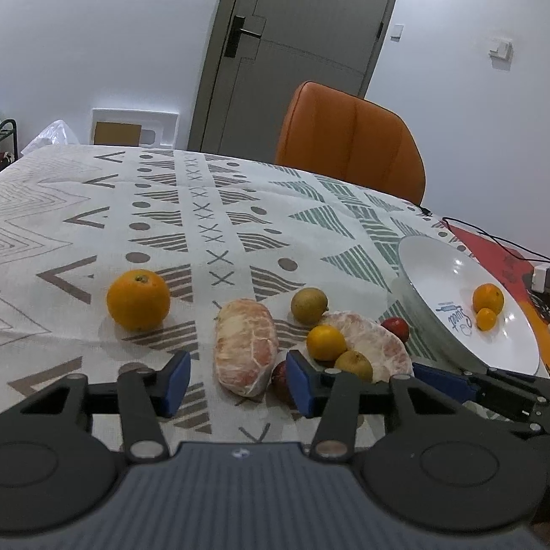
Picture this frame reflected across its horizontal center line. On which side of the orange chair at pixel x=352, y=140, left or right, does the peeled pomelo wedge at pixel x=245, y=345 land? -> left
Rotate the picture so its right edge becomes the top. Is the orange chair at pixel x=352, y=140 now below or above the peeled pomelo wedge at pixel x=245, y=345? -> above
